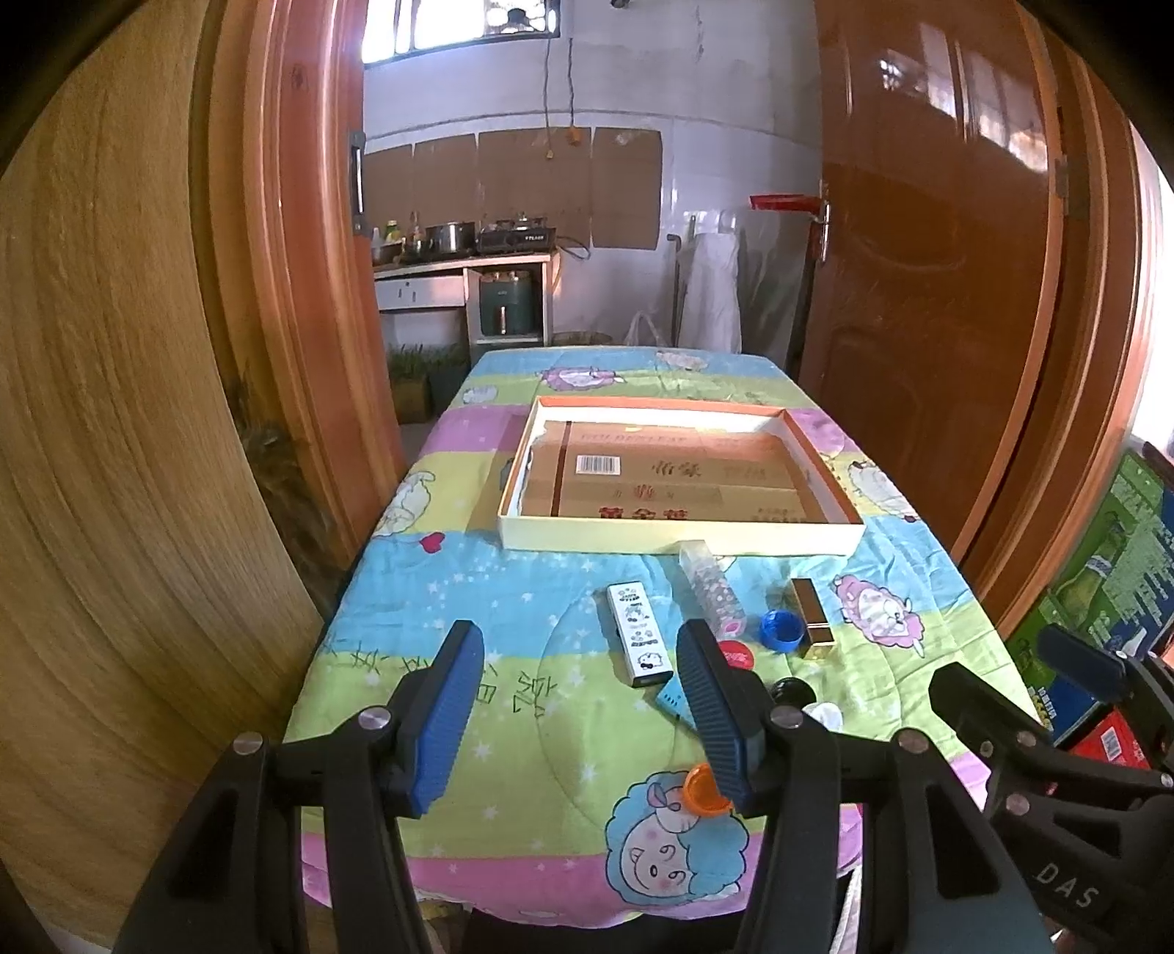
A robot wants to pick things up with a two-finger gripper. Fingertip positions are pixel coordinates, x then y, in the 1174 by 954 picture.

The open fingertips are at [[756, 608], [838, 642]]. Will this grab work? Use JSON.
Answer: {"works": true}

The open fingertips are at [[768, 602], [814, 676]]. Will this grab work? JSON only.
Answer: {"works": true}

